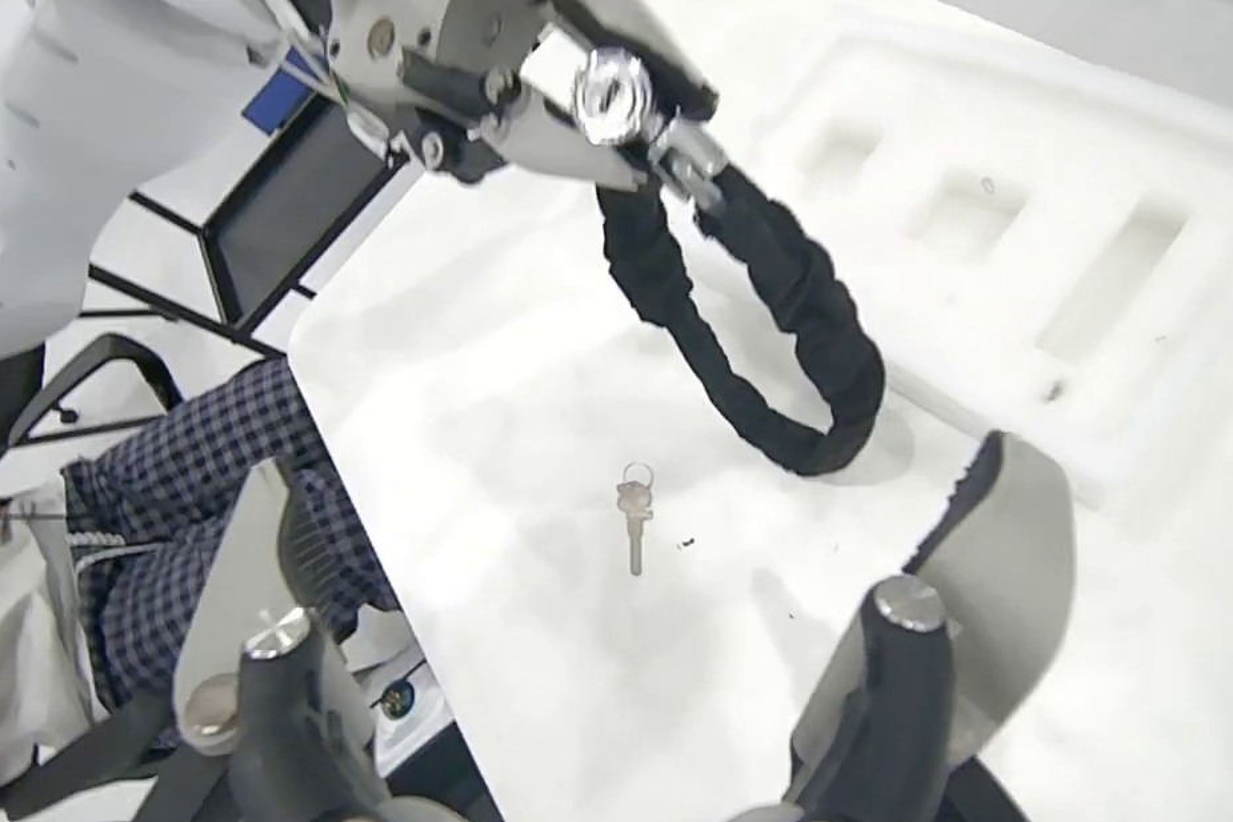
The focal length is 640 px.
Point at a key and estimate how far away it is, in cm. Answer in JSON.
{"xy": [635, 525], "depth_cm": 42.7}
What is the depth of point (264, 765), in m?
0.068
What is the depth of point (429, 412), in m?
0.550
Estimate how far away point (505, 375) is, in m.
0.522
